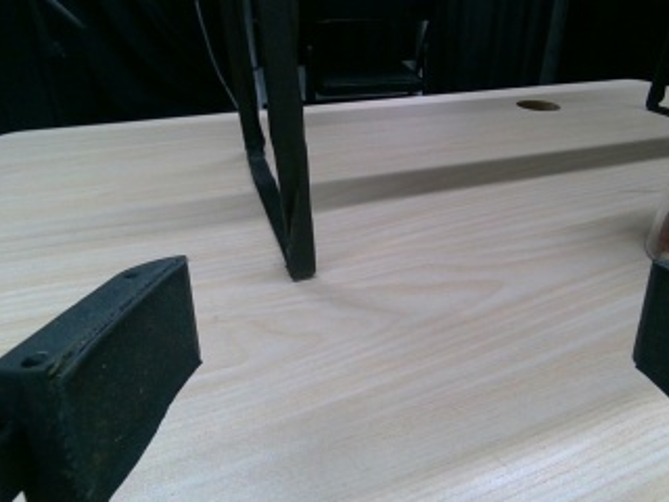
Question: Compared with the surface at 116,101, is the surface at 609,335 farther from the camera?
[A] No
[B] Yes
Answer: A

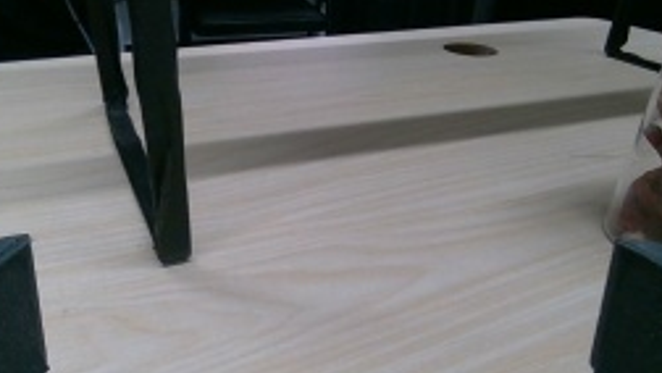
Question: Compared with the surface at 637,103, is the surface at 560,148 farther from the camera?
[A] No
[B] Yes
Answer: A

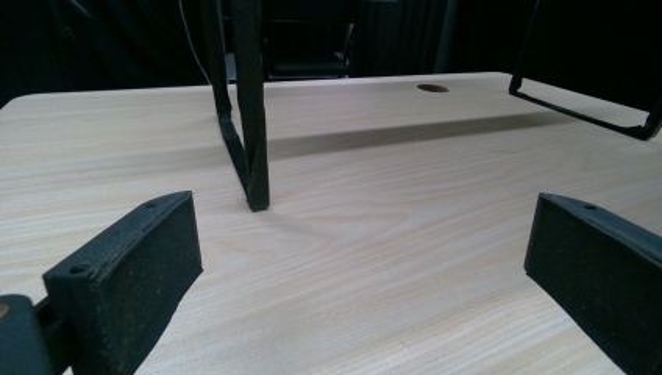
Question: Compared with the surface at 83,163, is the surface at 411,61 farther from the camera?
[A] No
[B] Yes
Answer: B

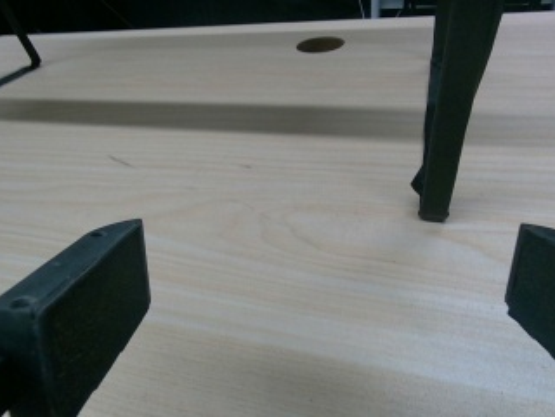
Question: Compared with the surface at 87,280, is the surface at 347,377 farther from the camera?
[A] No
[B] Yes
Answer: B

